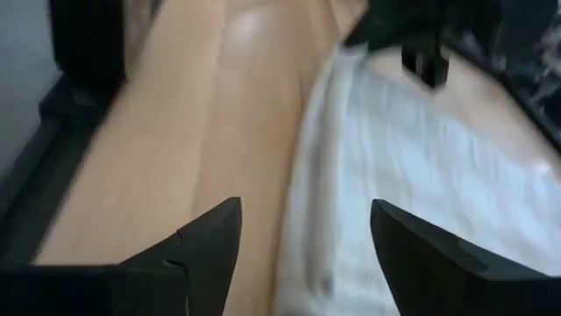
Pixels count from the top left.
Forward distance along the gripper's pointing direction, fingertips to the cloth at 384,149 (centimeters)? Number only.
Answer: 12.6
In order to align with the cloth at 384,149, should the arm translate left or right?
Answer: right
